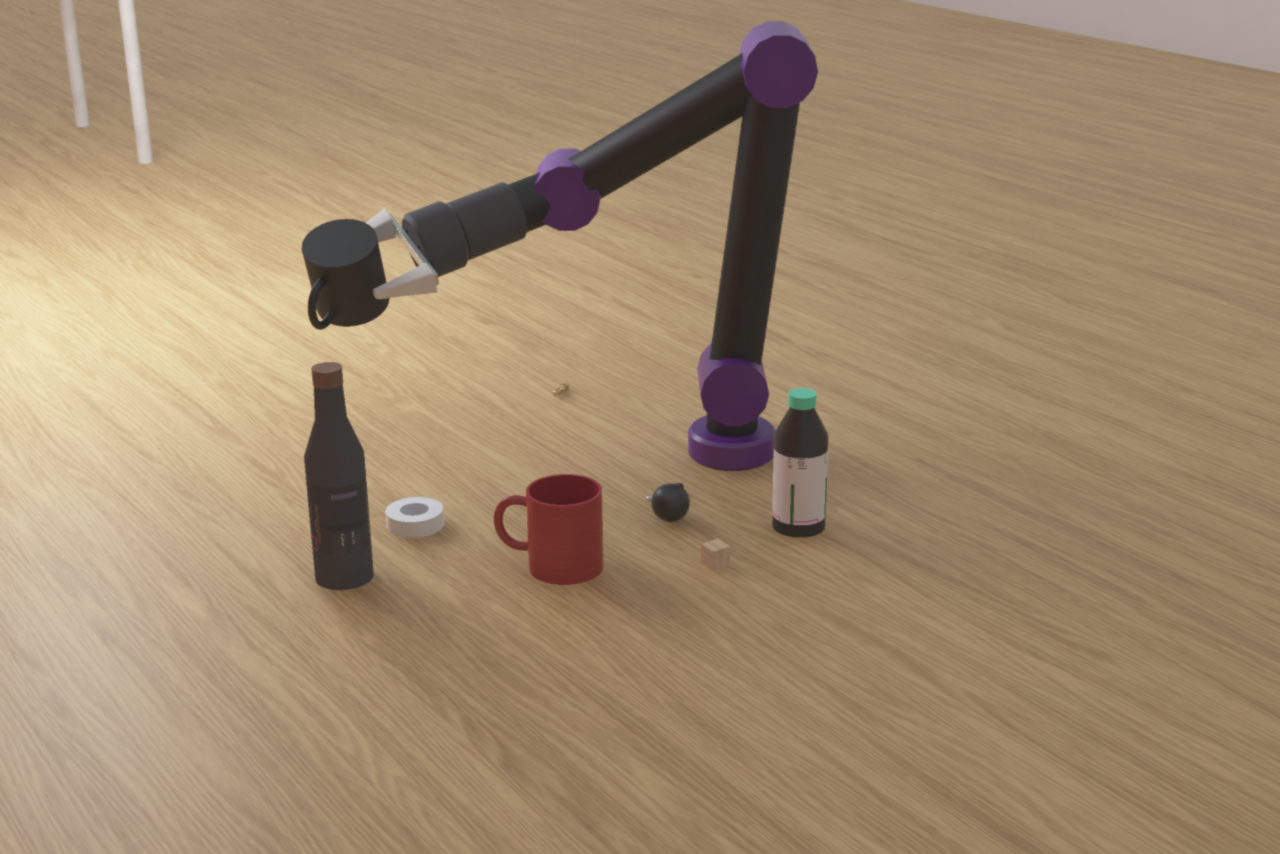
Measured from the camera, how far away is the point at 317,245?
6.357 ft

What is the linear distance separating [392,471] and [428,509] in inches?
5.82

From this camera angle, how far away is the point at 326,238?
1945 millimetres

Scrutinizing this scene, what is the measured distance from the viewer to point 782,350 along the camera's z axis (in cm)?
239.0

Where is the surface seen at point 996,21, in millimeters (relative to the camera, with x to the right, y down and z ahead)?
(965, -1098, 4704)

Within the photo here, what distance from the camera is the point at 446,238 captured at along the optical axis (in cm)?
196.5

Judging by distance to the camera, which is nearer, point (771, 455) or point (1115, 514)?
point (1115, 514)

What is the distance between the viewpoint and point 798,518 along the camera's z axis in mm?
1855

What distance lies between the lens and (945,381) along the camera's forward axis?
7.473 feet

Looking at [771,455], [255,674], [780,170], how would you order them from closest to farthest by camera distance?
[255,674], [780,170], [771,455]

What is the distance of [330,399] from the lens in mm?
1699

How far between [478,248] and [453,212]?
0.165 feet

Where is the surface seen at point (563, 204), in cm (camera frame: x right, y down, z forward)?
(-8.9, -25.8, 201.8)

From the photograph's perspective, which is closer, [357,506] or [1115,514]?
[357,506]

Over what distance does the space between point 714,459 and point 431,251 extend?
1.323 feet

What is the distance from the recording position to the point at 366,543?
1764 mm

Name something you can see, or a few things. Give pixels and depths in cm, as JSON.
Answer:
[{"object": "mug", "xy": [559, 528], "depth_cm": 174.6}, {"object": "cube", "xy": [715, 554], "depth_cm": 179.1}]

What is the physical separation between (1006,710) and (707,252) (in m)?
1.386
